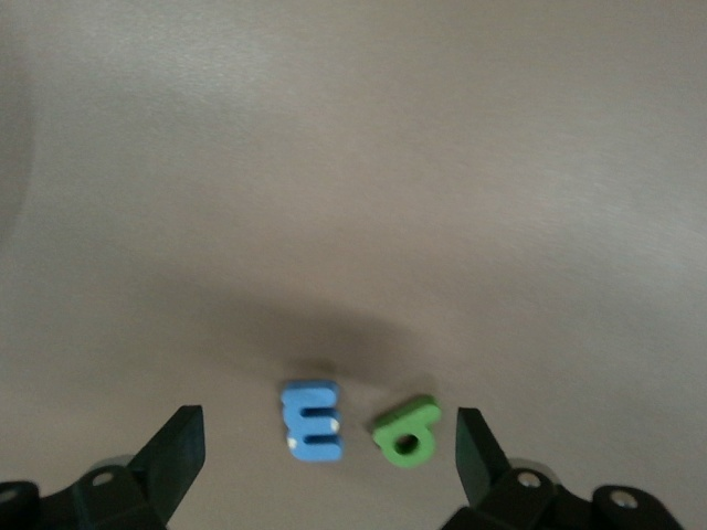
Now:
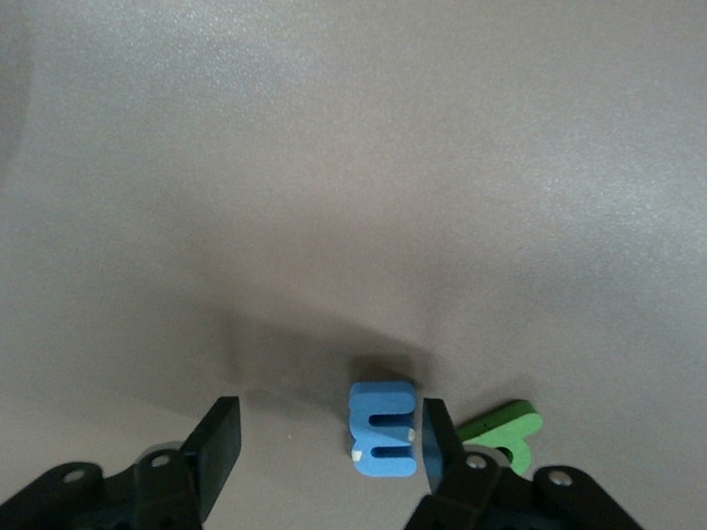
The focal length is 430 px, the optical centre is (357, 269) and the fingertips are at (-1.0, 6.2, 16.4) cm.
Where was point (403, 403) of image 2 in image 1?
[328, 398]
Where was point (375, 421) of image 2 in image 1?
[305, 413]
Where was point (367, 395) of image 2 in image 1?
[297, 391]
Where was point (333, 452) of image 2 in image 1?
[271, 439]
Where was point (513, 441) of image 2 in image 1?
[417, 428]
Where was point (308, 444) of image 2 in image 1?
[252, 432]
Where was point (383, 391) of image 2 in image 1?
[311, 387]
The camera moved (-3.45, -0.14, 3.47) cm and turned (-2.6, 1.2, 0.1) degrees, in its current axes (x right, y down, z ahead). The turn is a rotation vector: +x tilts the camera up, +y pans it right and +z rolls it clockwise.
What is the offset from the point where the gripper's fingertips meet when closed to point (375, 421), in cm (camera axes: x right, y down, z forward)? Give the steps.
In image 1: (305, 413)
Lens distortion: small
Corrected for the turn = (305, 413) rotated by (2.6, -1.2, -0.1) degrees = (297, 392)
Disparity in x = 297 - 375 = -78 px
Pixels from centre = 297 - 357 = -60 px
Depth = (focal length × move right - pixels from centre × move ahead) / disparity = (430 × (-3.45) - (-60) × 3.47) / (-78) = (-1483.5 - (-208.2)) / (-78) = -1275.3 / (-78) = 16.3 cm
Right of the camera = (x - centre x) × depth / focal length = (375 - 357) × 16.3 / 430 = 0.7 cm
Down from the camera = (y - centre y) × depth / focal length = (421 - 269) × 16.3 / 430 = 5.8 cm
Offset = (right, down, depth) - fingertips = (0.7, 5.8, 16.3) - (-1.0, 6.2, 16.4) = (1.7, -0.4, -0.1) cm
Between the fingers? yes
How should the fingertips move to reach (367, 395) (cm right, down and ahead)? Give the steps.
In image 1: (297, 391)
Lens distortion: small
Corrected for the turn = (297, 391) rotated by (2.6, -1.2, -0.1) degrees = (289, 371)
Disparity in x = 289 - 367 = -78 px
Pixels from centre = 289 - 357 = -68 px
Depth = (focal length × move right - pixels from centre × move ahead) / disparity = (430 × (-3.45) - (-68) × 3.47) / (-78) = (-1483.5 - (-235.96)) / (-78) = -1247.54 / (-78) = 16.0 cm
Right of the camera = (x - centre x) × depth / focal length = (367 - 357) × 16.0 / 430 = 0.4 cm
Down from the camera = (y - centre y) × depth / focal length = (395 - 269) × 16.0 / 430 = 4.7 cm
Offset = (right, down, depth) - fingertips = (0.4, 4.7, 16.0) - (-1.0, 6.2, 16.4) = (1.4, -1.5, -0.4) cm
Between the fingers? maybe
